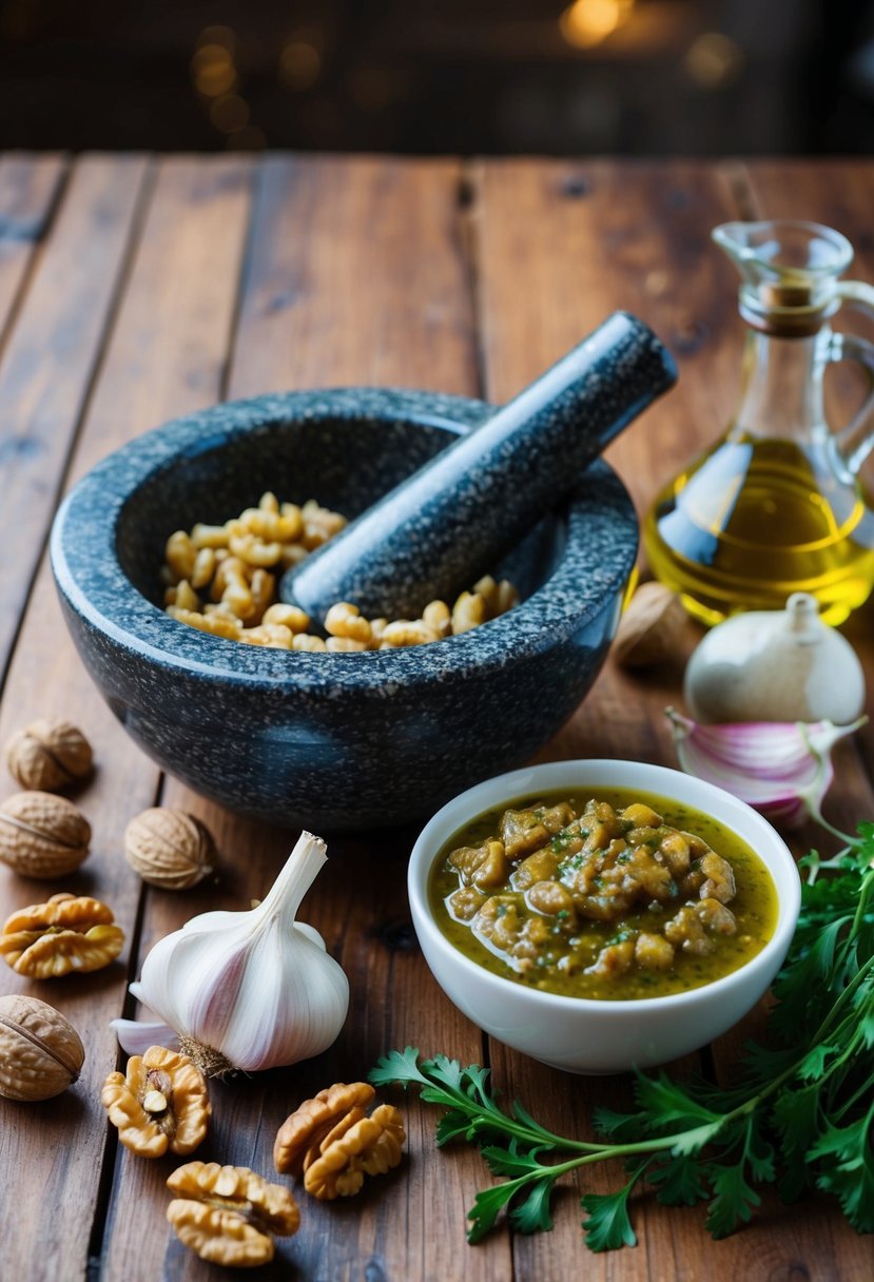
1. will need to grip the granite pestle, how wide is it
0.04 m.
2. I'm trying to figure out if the white ceramic bowl located at (593, 1018) or the granite pestle is closer to the camera. Which?
The white ceramic bowl.
3. Width of the white ceramic bowl located at (593, 1018) greater than 0.3 m? (Y/N)
N.
4. Tell me the width of the stone mortar bowl located at (328, 701) in the real world.
0.17 m.
5. If I'm looking through this camera, how far away is the stone mortar bowl located at (328, 701)?
0.69 m.
